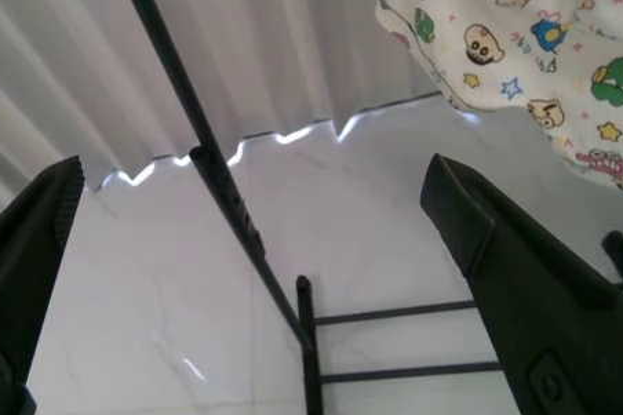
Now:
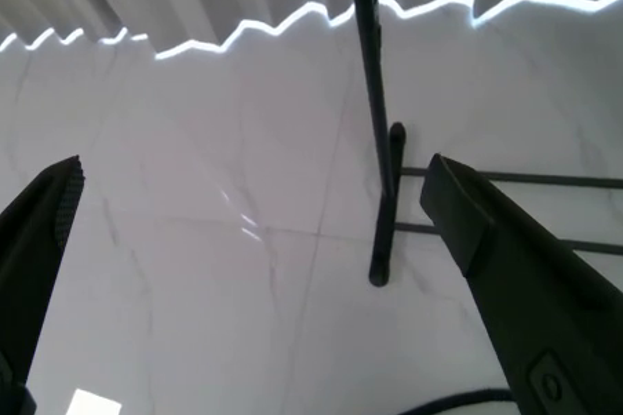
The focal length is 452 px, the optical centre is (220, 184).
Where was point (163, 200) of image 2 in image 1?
[94, 386]
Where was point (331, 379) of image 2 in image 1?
out of view
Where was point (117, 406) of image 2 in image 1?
out of view
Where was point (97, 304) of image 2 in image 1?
out of view
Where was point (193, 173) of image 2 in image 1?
[121, 350]
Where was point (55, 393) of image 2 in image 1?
out of view
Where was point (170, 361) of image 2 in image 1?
out of view
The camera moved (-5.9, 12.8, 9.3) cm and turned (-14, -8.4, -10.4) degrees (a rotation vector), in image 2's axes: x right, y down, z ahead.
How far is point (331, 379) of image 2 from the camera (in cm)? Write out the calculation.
Match in image 1: out of view, so can't triangulate
Depth ~ 88.4 cm
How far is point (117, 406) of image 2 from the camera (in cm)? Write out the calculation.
Match in image 1: out of view, so can't triangulate
Depth ~ 97.8 cm
